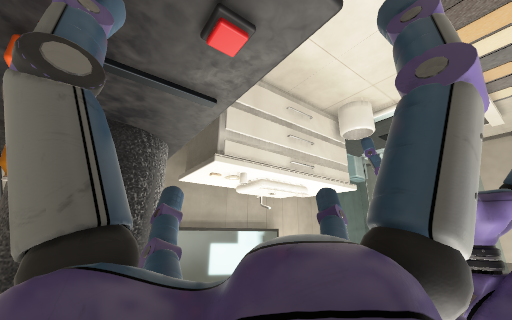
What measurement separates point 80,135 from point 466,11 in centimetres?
197.0

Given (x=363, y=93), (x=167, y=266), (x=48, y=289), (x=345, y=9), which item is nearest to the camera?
(x=48, y=289)

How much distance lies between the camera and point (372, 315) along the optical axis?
2.6cm

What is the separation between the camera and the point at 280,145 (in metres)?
1.878

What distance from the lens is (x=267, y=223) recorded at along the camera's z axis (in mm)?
2844

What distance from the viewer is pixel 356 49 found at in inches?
63.06

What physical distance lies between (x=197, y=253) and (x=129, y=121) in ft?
5.713

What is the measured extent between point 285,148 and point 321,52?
0.798 metres

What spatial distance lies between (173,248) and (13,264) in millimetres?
657

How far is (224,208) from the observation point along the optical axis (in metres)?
2.534

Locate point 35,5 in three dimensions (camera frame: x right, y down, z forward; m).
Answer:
(-0.338, -0.237, 0.334)

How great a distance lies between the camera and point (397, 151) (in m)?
0.063

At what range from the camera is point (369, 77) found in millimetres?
1893

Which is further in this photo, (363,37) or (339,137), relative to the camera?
(339,137)

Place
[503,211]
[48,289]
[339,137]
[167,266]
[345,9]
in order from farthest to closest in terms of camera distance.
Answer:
[339,137], [345,9], [503,211], [167,266], [48,289]

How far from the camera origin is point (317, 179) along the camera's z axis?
2015 millimetres

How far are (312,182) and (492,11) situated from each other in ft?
5.147

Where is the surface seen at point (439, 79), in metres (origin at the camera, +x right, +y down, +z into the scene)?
(0.056, -0.025, 0.066)

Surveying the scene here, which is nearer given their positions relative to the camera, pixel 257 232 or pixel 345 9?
pixel 345 9

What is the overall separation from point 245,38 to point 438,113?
35.2cm

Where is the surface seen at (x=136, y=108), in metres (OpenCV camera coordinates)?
(-0.340, -0.147, 0.621)

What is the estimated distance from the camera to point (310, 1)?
322 millimetres
